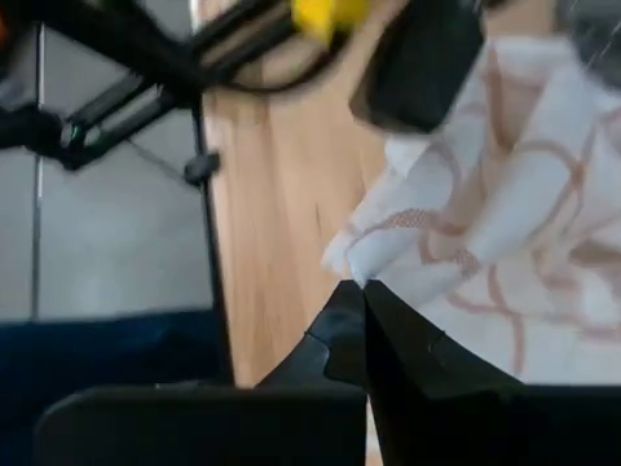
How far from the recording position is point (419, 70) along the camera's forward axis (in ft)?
0.318

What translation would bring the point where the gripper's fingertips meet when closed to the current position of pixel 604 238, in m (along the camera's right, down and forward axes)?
(0.174, -0.015, 0.152)

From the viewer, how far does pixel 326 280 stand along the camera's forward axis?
390 mm

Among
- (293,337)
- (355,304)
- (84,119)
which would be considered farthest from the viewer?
(84,119)

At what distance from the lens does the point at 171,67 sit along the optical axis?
48.2 centimetres

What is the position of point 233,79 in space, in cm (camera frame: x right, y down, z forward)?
(-9.1, -18.1, 49.9)

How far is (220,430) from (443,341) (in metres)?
0.048

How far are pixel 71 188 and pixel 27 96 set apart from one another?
2.280 ft

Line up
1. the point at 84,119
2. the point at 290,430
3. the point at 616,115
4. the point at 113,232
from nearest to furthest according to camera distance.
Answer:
the point at 290,430 → the point at 616,115 → the point at 84,119 → the point at 113,232

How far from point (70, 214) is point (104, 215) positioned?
0.881 feet

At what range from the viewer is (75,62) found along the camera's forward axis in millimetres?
2111

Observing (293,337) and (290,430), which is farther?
(293,337)

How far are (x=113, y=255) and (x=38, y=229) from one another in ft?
2.113

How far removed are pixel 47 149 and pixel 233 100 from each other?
0.295 metres

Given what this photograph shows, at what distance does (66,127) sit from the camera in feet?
1.968

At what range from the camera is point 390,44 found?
97 mm

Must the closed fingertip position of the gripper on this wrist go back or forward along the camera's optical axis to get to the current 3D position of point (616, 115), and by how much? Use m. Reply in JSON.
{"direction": "forward", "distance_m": 0.148}

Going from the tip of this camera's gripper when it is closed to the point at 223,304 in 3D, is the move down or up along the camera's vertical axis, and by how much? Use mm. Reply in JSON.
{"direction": "down", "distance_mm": 59}

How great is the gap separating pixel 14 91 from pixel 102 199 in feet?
3.587

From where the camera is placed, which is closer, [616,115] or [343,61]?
[616,115]

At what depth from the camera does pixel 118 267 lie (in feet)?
5.627

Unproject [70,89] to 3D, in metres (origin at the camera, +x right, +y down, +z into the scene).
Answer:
(-1.192, -0.710, 2.095)

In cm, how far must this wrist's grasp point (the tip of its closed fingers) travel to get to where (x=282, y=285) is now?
31.1

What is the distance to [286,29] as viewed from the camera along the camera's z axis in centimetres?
45.1

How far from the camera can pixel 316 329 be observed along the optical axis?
0.076 m

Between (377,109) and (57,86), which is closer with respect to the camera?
(377,109)

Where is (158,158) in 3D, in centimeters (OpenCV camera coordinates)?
(-60.0, -29.4, 167.1)
